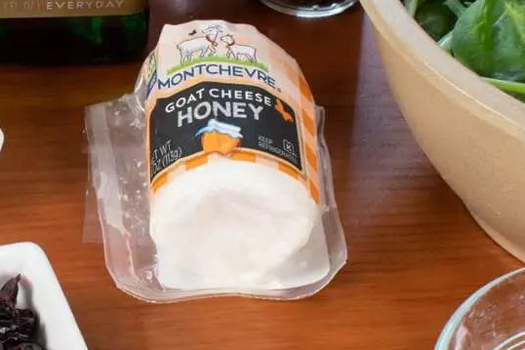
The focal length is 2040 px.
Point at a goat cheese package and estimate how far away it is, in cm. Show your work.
Pixel: (214, 171)
Edges: (185, 24), (239, 292)
Size in the image = √((239 − 185)² + (292 − 24)²) = 273 px
Real size ≈ 8.2 cm
Distance from the camera = focal length × real size / size in the image = 2040 × 8.2 / 273 = 61.3 cm
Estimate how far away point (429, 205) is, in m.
0.646
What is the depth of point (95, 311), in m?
0.608
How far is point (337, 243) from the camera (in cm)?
62.7
